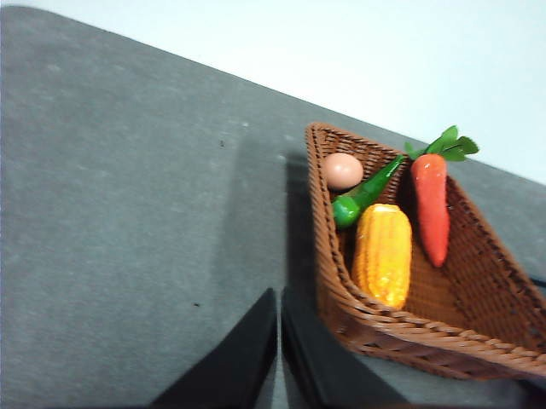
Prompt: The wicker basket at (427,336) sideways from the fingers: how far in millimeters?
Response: Right 85 millimetres.

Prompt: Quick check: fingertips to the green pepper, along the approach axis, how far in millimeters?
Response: 275 millimetres.

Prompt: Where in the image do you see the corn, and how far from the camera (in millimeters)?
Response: (383,253), 299 millimetres

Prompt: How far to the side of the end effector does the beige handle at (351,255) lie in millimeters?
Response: Not in the image.

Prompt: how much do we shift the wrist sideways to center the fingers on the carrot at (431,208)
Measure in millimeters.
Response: Right 164 millimetres.

